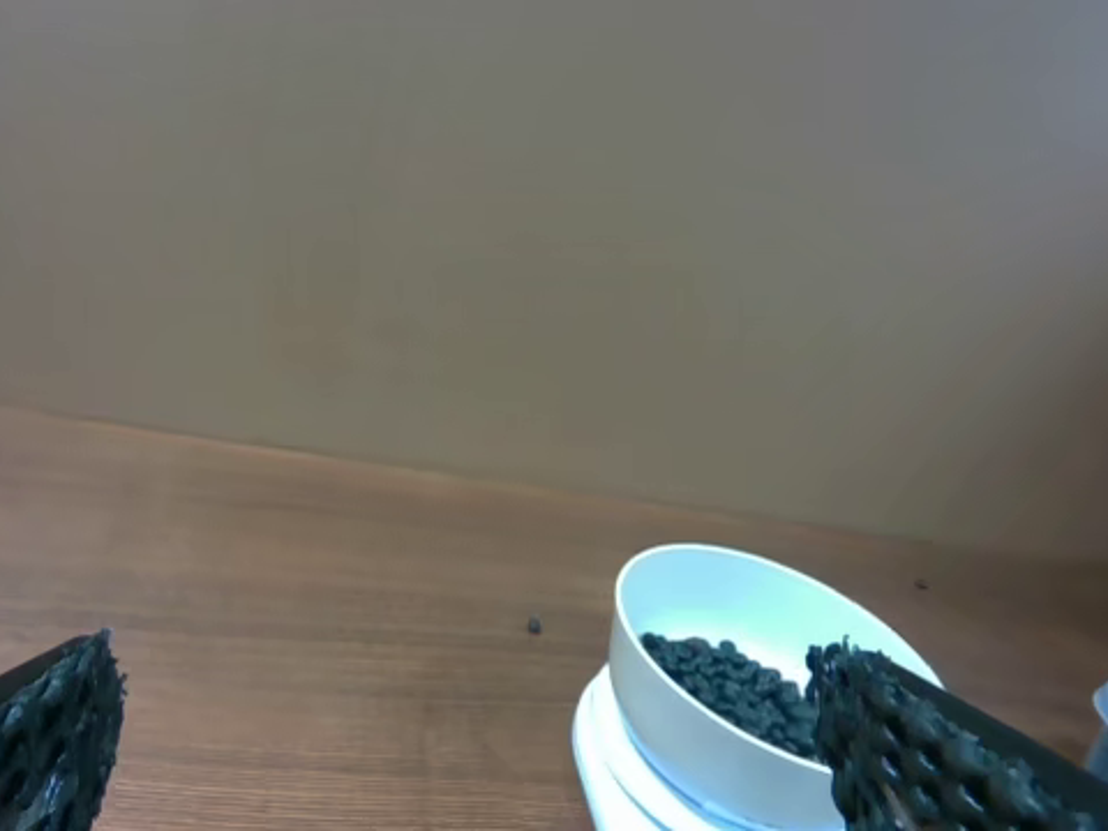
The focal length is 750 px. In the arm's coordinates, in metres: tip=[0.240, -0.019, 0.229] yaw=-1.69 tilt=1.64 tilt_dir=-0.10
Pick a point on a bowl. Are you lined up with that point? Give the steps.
Bowl: pixel (712, 592)
Going straight down, the gripper lands: below the picture
Gap right in the picture ≈ 0.174 m
Gap up in the picture ≈ 0.297 m
Picture right, in the arm's axes = (cos(yaw), sin(yaw)) = (cos(-1.69), sin(-1.69)) = (-0.119, -0.993)
Picture up, in the arm's axes = (-sin(yaw), cos(yaw)) = (0.993, -0.119)
Move = gap right × picture right + gap up × picture up = 0.174 × (-0.119, -0.993) + 0.297 × (0.993, -0.119) = (0.274, -0.208) m
Goal = tip + move = (0.240, -0.019) + (0.274, -0.208) = (0.514, -0.227) m
Distance to move = √(0.274² + (-0.208)²) = 0.344 m
Lined up (within 0.02 m)? 0.344 ≥ 0.02, so no
